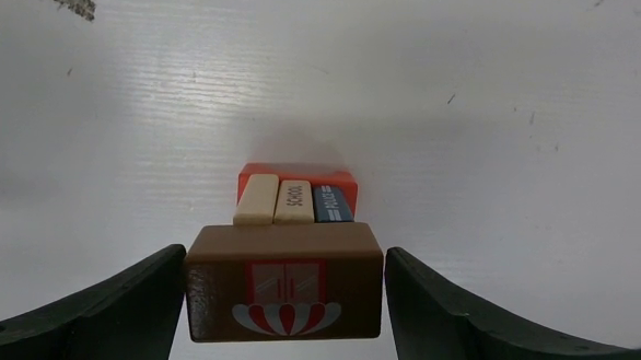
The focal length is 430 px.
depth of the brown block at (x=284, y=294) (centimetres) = 13
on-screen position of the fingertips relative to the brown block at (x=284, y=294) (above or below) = above
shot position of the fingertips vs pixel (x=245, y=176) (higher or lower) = lower
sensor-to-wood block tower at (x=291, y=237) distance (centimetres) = 14
